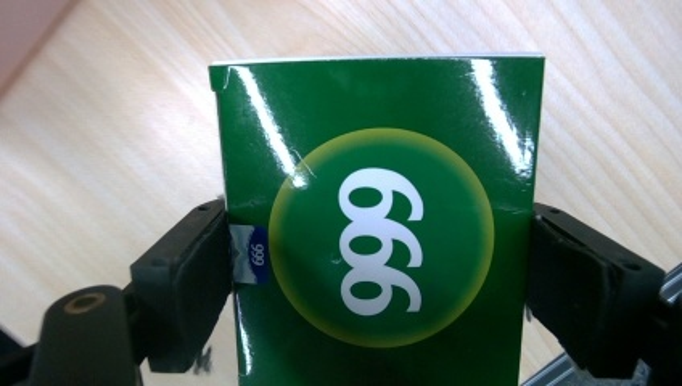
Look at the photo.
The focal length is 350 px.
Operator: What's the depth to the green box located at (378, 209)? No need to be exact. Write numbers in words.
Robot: three inches
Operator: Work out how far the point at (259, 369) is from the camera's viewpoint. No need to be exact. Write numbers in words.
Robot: three inches
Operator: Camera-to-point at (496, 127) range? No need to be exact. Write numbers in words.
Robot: three inches
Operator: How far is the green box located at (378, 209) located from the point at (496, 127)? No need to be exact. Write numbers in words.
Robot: one inch
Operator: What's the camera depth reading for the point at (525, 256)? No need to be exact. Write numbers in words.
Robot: three inches
